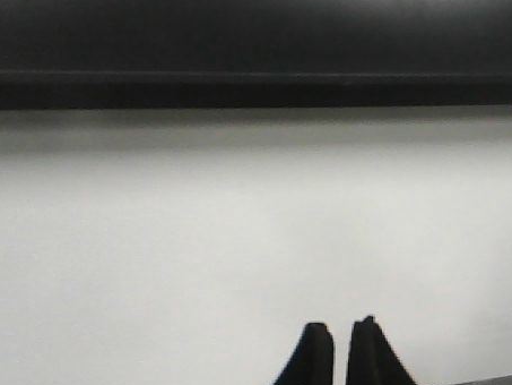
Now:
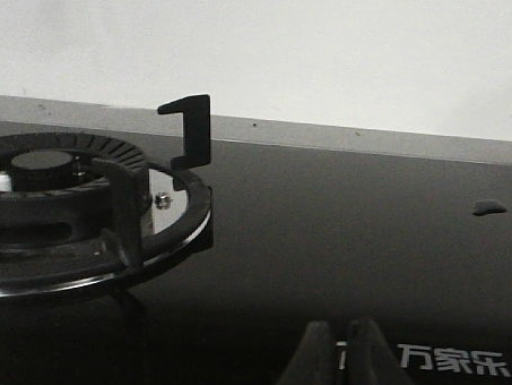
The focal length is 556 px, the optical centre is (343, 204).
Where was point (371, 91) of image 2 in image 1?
out of view
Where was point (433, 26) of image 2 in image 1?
[214, 328]
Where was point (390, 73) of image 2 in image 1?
[173, 380]
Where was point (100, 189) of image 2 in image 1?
out of view
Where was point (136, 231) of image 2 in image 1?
out of view
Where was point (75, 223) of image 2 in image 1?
out of view
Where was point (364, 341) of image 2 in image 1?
on the gripper
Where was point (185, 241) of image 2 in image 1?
out of view
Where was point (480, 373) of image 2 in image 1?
out of view
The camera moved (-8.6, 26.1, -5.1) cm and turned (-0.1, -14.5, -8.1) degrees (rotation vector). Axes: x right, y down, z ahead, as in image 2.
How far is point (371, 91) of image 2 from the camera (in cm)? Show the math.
Match in image 1: out of view, so can't triangulate
Estimated depth ≈ 55.1 cm
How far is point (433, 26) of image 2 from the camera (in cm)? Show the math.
Match in image 1: (214, 328)
Lens distortion: small
With the camera's turn undone = (214, 328) rotated by (0.1, 14.5, 8.1) degrees = (341, 314)
Disparity in y = 314 − 26 = 288 px
Pixels from centre = 314 − 204 = 110 px
Depth = (focal length × move down − pixels from centre × move ahead) ÷ disparity = (556 × 26.1 − 110 × (-5.1)) ÷ 288 = (14511.6 − (-561)) ÷ 288 = 15072.6 ÷ 288 = 52.3 cm
